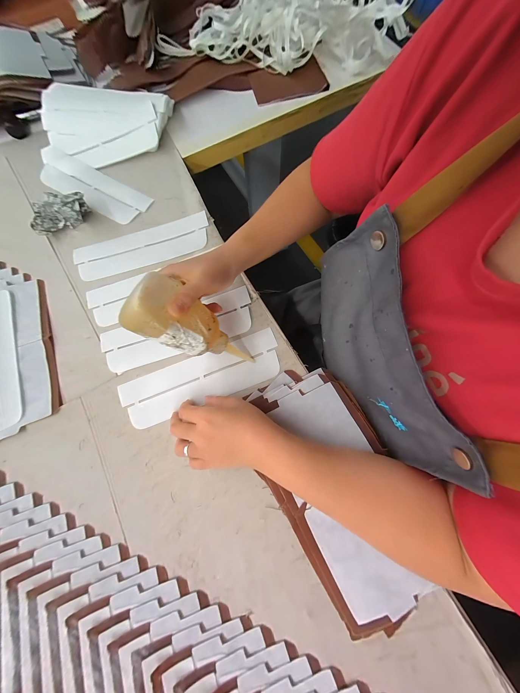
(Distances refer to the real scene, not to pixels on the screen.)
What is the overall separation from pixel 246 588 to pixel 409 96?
1.554 ft

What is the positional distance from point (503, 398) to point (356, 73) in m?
0.66

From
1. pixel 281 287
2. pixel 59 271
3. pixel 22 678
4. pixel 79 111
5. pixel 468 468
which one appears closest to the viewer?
pixel 468 468

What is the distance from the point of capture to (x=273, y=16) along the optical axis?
0.41m

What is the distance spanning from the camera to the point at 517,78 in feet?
0.38

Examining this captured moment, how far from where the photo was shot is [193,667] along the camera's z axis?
0.23 metres

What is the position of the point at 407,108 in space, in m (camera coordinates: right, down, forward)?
(0.104, -0.169, 0.157)

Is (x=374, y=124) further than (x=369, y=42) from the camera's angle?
No

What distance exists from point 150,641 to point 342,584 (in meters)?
0.21

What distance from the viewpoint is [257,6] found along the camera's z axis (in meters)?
0.43

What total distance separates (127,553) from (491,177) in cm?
47.1

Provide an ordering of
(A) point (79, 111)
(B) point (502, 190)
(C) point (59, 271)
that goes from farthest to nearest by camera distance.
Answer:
(A) point (79, 111) > (C) point (59, 271) > (B) point (502, 190)

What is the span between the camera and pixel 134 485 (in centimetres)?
28.0

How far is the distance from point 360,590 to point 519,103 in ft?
1.33

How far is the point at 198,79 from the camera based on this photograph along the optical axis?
44.3 centimetres

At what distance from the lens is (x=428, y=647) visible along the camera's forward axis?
228mm

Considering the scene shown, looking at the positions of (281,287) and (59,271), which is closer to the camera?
(59,271)

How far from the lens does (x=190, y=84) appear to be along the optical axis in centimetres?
44.5

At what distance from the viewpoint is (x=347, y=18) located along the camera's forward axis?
39.4cm

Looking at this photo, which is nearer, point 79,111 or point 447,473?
point 447,473

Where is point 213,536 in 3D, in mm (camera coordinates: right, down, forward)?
(-55, 225, 261)

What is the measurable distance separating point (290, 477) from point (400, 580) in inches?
6.58

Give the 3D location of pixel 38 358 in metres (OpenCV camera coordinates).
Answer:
(-0.321, 0.017, 0.320)
